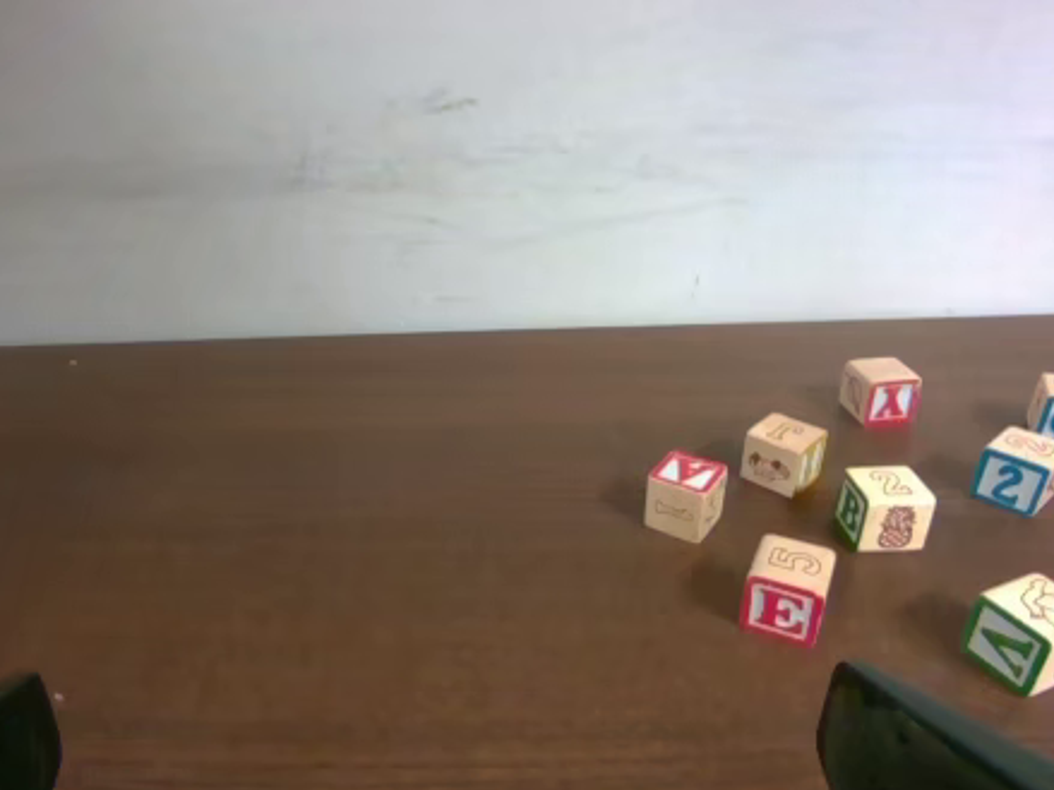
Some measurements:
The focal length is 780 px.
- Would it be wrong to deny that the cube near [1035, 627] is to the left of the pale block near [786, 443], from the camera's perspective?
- No
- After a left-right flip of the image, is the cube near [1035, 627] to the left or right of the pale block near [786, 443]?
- Left
